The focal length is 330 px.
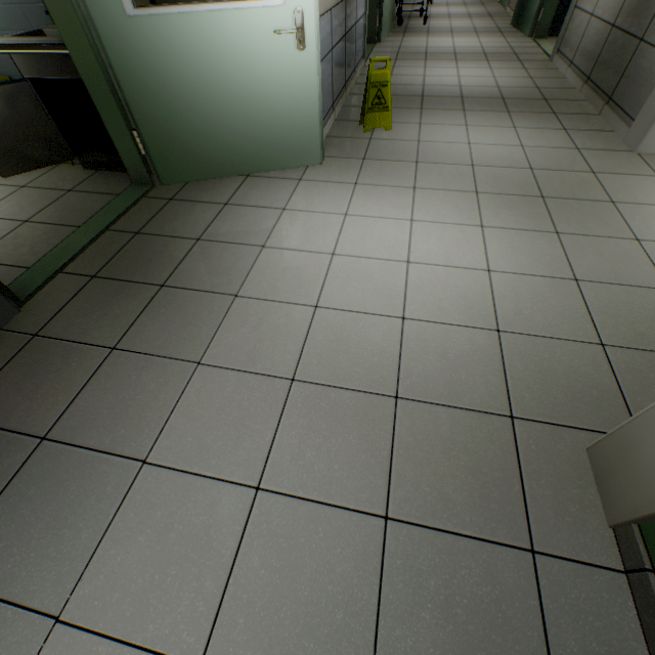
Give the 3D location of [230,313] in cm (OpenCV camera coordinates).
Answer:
(-56, -8, 190)

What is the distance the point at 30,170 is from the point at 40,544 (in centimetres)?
329

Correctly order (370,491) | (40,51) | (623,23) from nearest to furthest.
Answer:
(370,491) → (40,51) → (623,23)

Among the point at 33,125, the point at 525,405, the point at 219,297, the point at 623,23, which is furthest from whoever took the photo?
the point at 623,23

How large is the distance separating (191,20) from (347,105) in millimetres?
2464

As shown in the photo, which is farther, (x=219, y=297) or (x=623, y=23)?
(x=623, y=23)

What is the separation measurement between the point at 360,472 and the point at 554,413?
0.90 metres

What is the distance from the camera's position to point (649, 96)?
2.96 metres

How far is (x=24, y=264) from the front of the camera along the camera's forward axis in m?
2.26

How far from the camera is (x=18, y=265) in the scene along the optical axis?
2.25 meters

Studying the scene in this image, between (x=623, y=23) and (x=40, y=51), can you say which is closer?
(x=40, y=51)

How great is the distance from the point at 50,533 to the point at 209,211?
87.2 inches

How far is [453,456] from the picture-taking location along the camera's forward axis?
1338 mm

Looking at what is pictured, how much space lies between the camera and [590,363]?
1604 mm

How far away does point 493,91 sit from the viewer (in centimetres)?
438

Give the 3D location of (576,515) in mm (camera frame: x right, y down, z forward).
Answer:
(907, 684, 1192)

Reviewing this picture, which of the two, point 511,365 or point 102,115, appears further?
point 102,115

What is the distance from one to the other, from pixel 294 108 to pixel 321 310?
1.87 metres

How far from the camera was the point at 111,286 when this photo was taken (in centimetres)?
208

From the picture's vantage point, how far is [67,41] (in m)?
2.19

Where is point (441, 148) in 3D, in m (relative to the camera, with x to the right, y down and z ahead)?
(1.14, -1.78, 3.26)

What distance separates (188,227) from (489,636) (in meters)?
2.74

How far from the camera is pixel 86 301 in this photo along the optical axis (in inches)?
78.7
